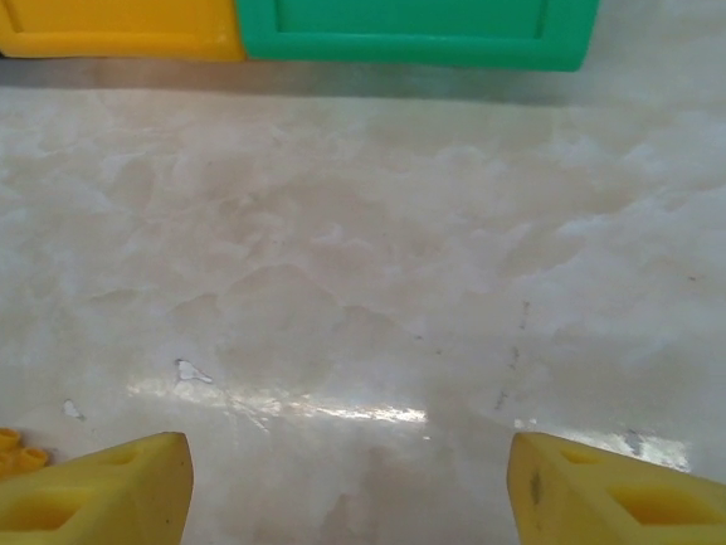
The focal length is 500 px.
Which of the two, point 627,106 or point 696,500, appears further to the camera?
point 627,106

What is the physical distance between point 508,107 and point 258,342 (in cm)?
13.1

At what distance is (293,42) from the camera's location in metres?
0.18

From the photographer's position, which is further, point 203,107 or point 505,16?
point 203,107

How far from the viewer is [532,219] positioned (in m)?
0.18

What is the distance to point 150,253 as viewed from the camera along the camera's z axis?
0.669ft

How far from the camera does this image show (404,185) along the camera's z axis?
19.1cm

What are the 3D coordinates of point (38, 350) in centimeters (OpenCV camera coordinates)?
(-13.6, 3.3, 20.1)

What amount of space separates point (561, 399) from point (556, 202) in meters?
0.07

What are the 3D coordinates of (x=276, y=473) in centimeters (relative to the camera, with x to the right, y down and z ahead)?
(-3.0, 7.0, 17.0)

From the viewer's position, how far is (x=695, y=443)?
150 millimetres

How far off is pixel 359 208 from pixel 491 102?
6.6 centimetres

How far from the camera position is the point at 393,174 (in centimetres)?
19.3

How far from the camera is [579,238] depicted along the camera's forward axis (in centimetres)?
17.3

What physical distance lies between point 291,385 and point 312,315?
0.087 feet

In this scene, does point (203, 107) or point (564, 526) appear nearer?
point (564, 526)

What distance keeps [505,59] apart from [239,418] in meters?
0.15

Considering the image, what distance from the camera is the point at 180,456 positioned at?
87 mm

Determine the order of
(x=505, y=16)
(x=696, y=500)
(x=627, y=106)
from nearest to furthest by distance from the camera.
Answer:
(x=696, y=500)
(x=505, y=16)
(x=627, y=106)

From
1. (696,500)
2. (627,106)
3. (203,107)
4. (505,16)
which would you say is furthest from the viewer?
(203,107)

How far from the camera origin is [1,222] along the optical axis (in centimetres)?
22.4

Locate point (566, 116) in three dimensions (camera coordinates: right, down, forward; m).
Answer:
(0.076, -0.058, 0.186)

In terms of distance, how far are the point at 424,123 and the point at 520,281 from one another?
0.07m
